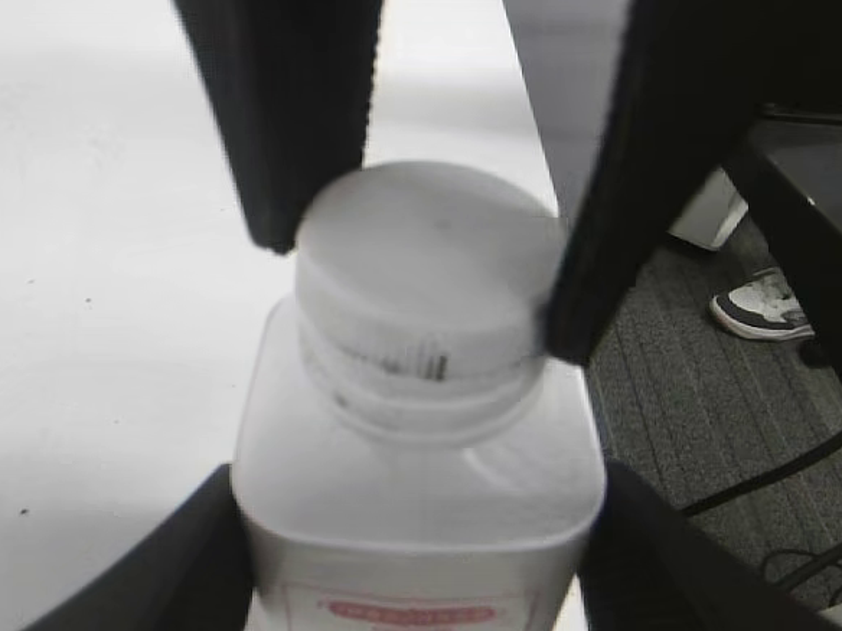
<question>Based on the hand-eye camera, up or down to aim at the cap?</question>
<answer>Up</answer>
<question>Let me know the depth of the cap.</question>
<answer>9.5 cm</answer>
